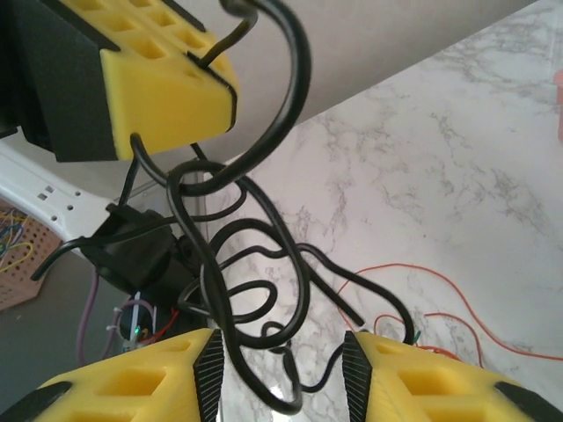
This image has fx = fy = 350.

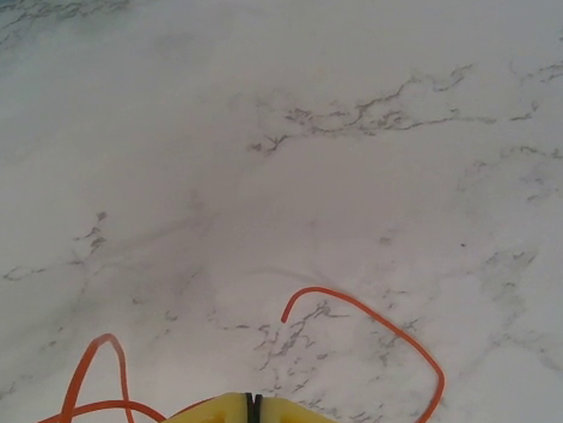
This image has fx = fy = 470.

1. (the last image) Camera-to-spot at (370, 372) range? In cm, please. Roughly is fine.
The spot at (370, 372) is at a depth of 18 cm.
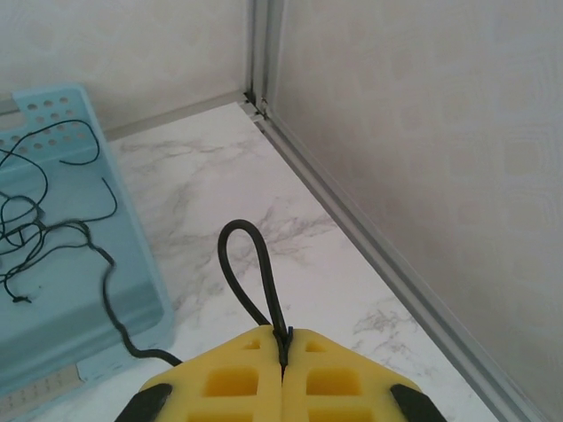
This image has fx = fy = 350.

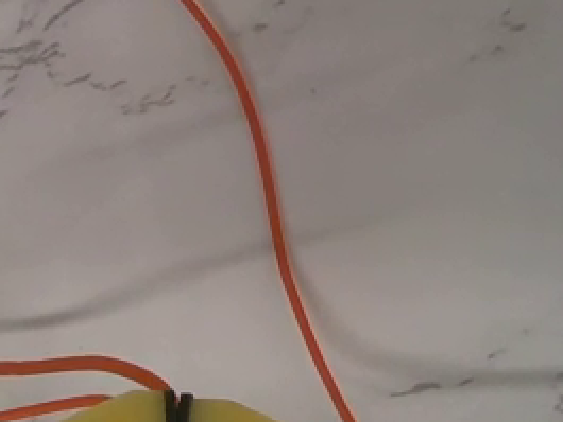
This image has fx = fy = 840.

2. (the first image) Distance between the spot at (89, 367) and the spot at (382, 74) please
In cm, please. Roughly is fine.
The 3D distance between the spot at (89, 367) and the spot at (382, 74) comes to 70 cm.
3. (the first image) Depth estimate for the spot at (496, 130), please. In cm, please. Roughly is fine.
The distance between the lens and the spot at (496, 130) is 43 cm.
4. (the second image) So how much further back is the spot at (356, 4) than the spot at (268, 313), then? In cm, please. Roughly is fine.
The depth offset of the spot at (356, 4) relative to the spot at (268, 313) is 3 cm.
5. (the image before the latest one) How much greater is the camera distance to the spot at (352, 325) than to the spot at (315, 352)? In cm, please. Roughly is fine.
The distance from the camera to the spot at (352, 325) exceeds that to the spot at (315, 352) by 26 cm.
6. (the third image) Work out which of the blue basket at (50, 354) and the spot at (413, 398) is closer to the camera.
Of the blue basket at (50, 354) and the spot at (413, 398), the lower depth value goes to the spot at (413, 398).
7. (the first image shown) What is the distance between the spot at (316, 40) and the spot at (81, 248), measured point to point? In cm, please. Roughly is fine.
The 3D distance between the spot at (316, 40) and the spot at (81, 248) comes to 49 cm.
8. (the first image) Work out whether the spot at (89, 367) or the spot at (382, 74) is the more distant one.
As for the spot at (89, 367) and the spot at (382, 74), the farther away is the spot at (382, 74).
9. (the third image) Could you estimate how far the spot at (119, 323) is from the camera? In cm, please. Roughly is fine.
The depth of the spot at (119, 323) is 31 cm.
